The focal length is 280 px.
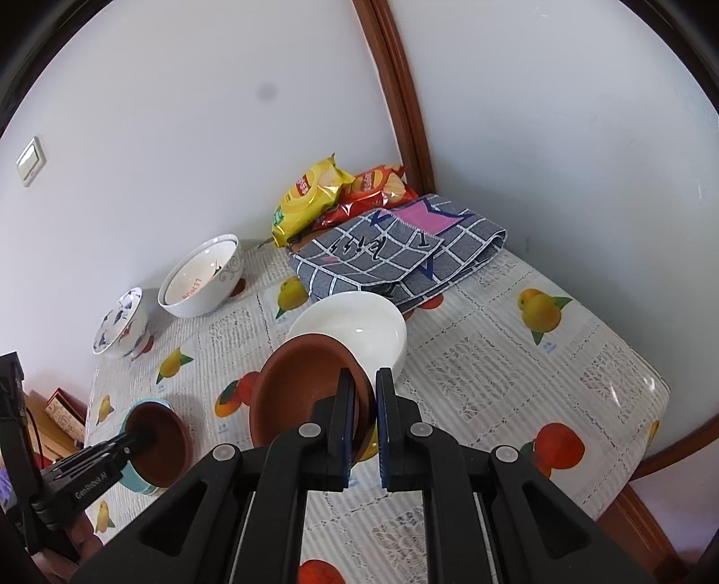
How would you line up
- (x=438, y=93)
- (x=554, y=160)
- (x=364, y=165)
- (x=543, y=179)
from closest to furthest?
(x=554, y=160)
(x=543, y=179)
(x=438, y=93)
(x=364, y=165)

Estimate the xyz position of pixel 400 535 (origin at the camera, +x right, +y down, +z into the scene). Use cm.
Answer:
(2.9, 19.4, 17.3)

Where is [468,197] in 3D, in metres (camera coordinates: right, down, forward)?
(0.228, -0.240, 0.552)

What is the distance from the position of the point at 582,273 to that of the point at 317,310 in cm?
42.9

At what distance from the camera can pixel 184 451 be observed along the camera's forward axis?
163mm

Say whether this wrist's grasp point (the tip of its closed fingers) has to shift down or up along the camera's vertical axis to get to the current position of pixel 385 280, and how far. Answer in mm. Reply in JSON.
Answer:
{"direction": "up", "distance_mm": 68}

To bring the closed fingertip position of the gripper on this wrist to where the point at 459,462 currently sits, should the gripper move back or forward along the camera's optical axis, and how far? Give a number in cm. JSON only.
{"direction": "back", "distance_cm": 6.7}

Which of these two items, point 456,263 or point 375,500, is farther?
point 456,263

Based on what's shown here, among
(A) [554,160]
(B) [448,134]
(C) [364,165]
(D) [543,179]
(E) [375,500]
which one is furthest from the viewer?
(C) [364,165]

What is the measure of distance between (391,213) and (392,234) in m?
0.039

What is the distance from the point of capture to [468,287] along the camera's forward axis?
33.7 cm

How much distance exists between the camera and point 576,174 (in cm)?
28.0

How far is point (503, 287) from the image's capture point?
32.3 centimetres

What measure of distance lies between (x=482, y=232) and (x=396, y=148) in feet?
1.344

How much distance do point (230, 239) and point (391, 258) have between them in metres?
0.338

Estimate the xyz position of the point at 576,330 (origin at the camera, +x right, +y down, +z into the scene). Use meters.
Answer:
(0.241, 0.028, 0.249)

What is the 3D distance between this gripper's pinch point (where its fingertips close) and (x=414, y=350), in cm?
17.8

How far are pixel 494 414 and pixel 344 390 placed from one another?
0.193 m

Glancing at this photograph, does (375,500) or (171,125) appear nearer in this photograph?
(375,500)

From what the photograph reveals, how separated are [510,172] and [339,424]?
0.500 meters

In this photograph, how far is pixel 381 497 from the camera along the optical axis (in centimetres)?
20.2

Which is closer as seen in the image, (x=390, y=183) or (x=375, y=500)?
(x=375, y=500)

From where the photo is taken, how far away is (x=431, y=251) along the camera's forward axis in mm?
350

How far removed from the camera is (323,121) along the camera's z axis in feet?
1.638

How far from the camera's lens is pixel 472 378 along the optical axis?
0.841 ft

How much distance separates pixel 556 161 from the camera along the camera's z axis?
0.985ft

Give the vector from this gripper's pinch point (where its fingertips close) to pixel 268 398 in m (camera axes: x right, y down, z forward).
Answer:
(-0.051, 0.011, 0.001)
